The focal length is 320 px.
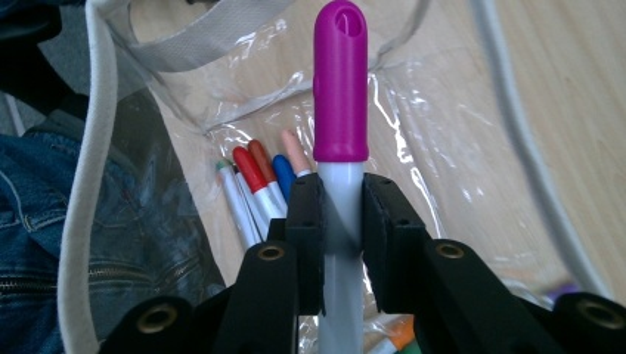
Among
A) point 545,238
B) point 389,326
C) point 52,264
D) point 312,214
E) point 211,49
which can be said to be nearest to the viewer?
point 312,214

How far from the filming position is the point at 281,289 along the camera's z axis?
0.060 metres

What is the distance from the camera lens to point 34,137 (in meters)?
0.374

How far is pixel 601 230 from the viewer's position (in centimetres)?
32.6

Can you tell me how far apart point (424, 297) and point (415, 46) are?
333 millimetres

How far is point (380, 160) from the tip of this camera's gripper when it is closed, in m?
0.226

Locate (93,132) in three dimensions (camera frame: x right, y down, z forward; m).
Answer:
(-0.080, -0.016, 0.116)

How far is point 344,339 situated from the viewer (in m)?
0.103

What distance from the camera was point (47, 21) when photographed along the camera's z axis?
33.2cm

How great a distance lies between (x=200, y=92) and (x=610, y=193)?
17.27 inches

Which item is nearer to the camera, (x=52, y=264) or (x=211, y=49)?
(x=211, y=49)

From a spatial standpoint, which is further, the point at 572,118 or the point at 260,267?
the point at 572,118

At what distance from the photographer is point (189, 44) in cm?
16.6

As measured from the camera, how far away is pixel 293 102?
13.09 inches

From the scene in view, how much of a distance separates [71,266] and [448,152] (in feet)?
1.049

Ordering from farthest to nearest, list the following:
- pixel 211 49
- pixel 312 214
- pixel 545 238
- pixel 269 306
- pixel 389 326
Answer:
1. pixel 545 238
2. pixel 389 326
3. pixel 211 49
4. pixel 312 214
5. pixel 269 306

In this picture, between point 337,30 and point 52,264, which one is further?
point 52,264

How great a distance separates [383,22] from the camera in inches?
13.75

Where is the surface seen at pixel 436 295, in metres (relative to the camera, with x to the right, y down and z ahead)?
(0.025, 0.024, 0.065)

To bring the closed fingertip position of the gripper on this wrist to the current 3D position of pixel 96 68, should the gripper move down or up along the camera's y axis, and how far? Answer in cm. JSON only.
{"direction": "up", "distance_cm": 4.6}

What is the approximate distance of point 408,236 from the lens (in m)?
0.076

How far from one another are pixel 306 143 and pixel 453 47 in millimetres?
193

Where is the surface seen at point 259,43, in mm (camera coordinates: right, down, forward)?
(-57, -143, 343)

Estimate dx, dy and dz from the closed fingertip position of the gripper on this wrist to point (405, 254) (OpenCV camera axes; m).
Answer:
(0.013, 0.012, -0.036)

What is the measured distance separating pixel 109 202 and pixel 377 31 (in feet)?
1.076

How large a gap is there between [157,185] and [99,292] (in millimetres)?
148

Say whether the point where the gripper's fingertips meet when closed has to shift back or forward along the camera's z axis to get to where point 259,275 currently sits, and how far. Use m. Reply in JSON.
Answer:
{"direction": "back", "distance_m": 0.048}
